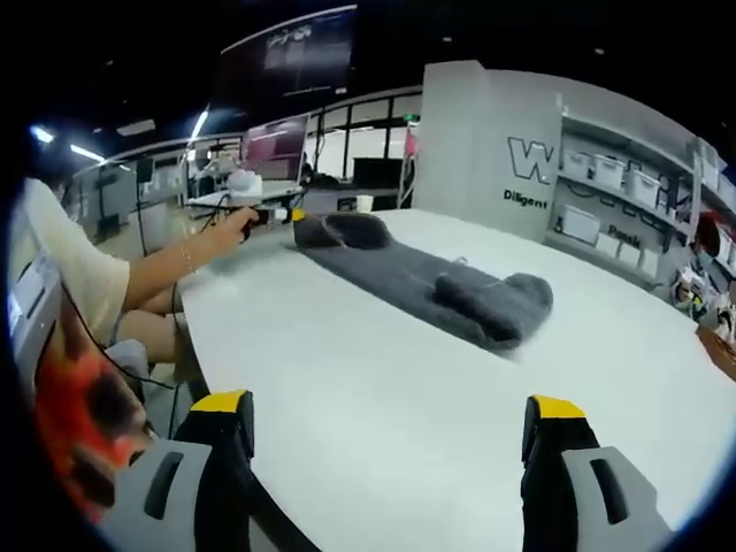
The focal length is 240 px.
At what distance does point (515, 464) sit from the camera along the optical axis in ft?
0.461

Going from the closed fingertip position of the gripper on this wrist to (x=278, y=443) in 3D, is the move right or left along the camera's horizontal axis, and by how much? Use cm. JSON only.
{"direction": "left", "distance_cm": 9.4}

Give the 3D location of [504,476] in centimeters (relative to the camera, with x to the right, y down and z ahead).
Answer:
(9.8, 15.2, 13.1)

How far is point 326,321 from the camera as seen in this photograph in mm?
314

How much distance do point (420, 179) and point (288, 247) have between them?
2672mm

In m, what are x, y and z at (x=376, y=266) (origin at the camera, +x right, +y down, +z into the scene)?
(-0.010, -0.041, 0.474)

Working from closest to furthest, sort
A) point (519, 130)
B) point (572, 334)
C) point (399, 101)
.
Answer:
1. point (572, 334)
2. point (519, 130)
3. point (399, 101)

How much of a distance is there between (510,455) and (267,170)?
921 millimetres

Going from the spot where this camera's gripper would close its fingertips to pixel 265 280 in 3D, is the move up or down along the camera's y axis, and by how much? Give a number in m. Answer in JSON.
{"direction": "up", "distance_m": 0.068}

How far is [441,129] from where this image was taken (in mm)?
2431

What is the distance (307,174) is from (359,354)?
3209mm

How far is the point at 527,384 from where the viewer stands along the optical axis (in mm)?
225

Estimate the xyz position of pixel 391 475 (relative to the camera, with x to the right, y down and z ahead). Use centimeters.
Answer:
(0.7, 13.9, 14.0)

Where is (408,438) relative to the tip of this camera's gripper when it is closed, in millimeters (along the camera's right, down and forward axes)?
(11, 70, 44)

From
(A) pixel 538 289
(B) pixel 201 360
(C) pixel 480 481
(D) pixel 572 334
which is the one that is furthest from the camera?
(A) pixel 538 289

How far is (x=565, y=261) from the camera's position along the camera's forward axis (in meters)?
0.735

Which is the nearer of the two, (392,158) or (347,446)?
(347,446)

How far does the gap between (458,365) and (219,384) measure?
25.9 centimetres

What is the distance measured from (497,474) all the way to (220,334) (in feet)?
1.106

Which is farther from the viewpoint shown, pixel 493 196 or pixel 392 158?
pixel 392 158

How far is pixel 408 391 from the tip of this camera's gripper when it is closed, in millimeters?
103

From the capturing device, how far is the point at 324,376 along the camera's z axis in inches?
8.97

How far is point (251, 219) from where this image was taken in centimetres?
41.9

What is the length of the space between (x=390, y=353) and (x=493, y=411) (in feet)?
0.428

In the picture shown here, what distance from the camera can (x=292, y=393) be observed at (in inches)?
7.96

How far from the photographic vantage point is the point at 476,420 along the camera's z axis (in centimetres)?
18.8

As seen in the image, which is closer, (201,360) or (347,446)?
(347,446)
